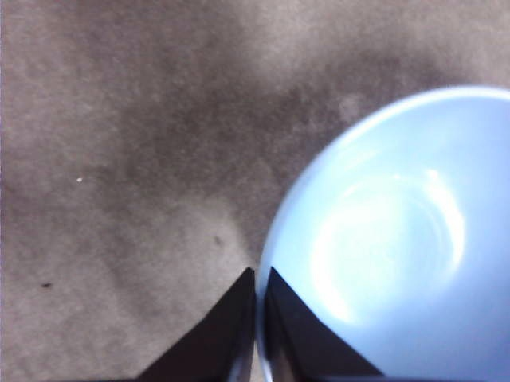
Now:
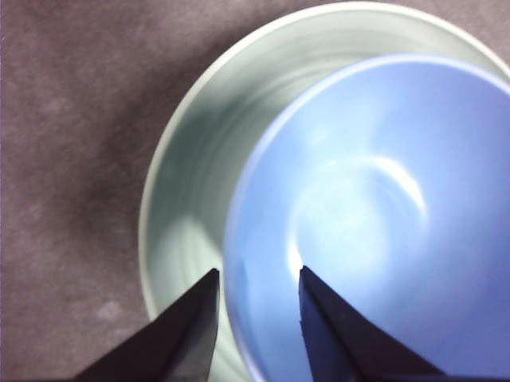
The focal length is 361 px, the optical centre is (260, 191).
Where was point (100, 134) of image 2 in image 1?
out of view
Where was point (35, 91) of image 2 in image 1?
out of view
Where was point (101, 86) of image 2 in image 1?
out of view
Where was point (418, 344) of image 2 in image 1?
out of view
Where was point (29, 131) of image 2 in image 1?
out of view
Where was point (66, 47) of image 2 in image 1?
out of view
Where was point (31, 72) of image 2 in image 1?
out of view
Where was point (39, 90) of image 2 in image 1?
out of view
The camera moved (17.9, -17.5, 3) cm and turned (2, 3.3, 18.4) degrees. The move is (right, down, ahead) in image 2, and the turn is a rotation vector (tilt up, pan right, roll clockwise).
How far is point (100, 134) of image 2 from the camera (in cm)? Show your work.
Match in image 1: out of view, so can't triangulate
Depth ≈ 15.7 cm
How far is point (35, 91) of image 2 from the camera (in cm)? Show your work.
Match in image 1: out of view, so can't triangulate
Depth ≈ 15.2 cm
